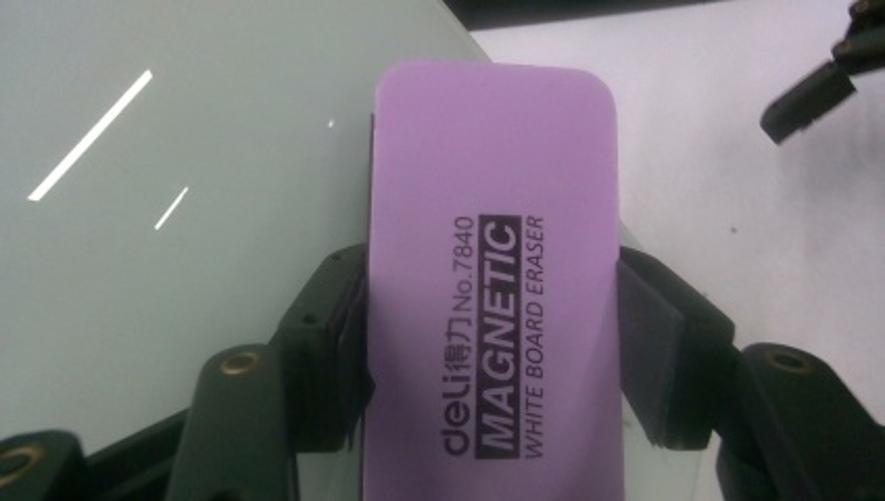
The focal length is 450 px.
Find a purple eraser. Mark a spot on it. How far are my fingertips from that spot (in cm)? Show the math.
Where the fingertips would meet: pixel (481, 280), depth ≈ 11.4 cm
Purple eraser: pixel (493, 414), depth ≈ 7.8 cm
Forward = object depth - fingertip depth = 7.8 - 11.4 = -3.6 cm
Right of the fingertips ≈ -0.1 cm
Down from the fingertips ≈ 2.1 cm
Total distance = √(forward² + right² + down²) = √((-3.6)² + (-0.1)² + 2.1²) = 4.2 cm
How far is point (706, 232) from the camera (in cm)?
27.4
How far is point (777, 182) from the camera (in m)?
0.274
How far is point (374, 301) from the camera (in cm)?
8.2
